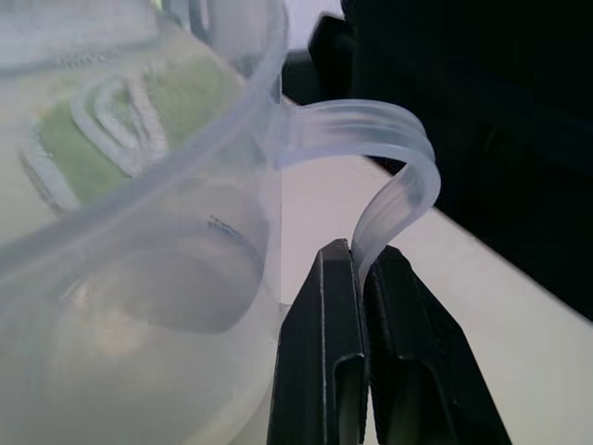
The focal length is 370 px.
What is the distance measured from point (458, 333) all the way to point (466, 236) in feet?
0.516

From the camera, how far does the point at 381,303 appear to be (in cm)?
6.6

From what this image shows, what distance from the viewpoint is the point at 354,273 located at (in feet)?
0.237

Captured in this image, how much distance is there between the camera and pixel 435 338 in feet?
0.203

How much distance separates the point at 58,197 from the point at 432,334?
19.3 centimetres

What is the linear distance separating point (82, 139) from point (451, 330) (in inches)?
8.52

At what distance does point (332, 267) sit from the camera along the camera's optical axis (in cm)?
7.3

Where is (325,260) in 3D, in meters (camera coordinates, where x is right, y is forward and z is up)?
(0.007, 0.075, -0.007)

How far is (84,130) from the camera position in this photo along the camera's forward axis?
209 millimetres

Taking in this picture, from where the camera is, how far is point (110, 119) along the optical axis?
206mm

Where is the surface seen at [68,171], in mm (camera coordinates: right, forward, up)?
(-122, 197, 29)

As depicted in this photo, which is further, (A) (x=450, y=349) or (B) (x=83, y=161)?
(B) (x=83, y=161)

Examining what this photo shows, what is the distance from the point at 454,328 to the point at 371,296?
0.015m

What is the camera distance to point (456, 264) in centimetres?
18.7

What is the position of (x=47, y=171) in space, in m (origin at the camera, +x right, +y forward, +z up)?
(-0.134, 0.197, 0.029)

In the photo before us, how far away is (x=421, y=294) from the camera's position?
68 millimetres

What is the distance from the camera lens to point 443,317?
6.5 cm

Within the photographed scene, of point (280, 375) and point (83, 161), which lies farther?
point (83, 161)

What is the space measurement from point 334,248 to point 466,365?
1.27 inches

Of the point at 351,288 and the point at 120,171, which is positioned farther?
the point at 120,171
